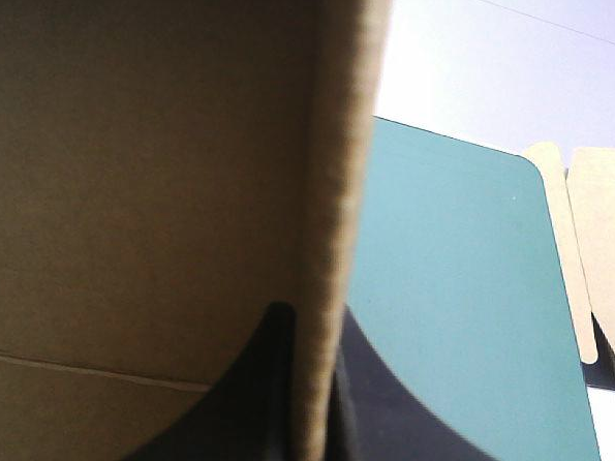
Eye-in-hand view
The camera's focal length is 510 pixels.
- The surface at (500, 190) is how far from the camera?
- 65.5 cm
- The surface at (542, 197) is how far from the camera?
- 67.4 cm
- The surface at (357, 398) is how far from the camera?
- 8.1 cm
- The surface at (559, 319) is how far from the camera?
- 59.3 cm
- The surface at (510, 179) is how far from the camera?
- 67.1 cm
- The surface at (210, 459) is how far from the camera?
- 6.3 cm
